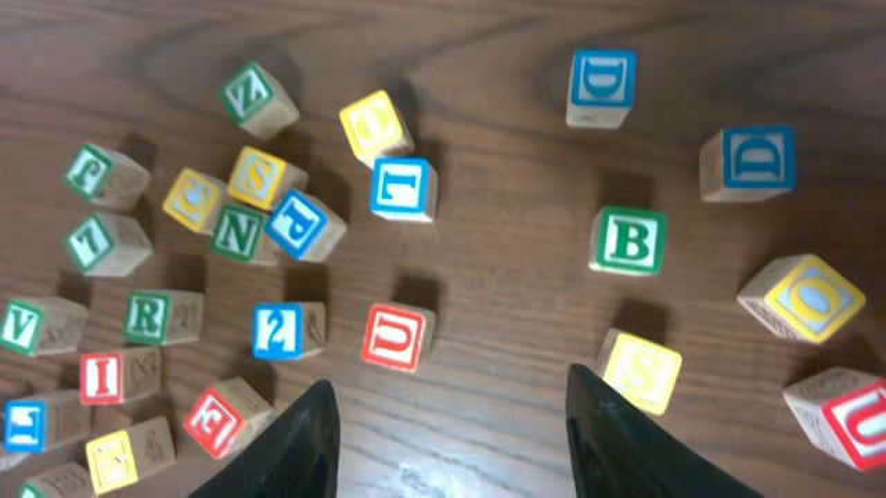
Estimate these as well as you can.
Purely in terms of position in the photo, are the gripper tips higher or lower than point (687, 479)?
The gripper tips are higher in the photo.
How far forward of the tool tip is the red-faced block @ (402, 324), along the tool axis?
0.125 m ahead.
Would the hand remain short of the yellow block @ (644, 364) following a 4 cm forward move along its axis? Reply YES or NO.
YES
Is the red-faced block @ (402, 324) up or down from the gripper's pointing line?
You'd move down.
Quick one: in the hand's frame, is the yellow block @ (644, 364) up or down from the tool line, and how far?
Move 0.066 m down.
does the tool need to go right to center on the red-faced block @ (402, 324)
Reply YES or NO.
NO
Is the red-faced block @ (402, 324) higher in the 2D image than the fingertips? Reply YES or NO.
YES.
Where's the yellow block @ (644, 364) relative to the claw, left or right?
right
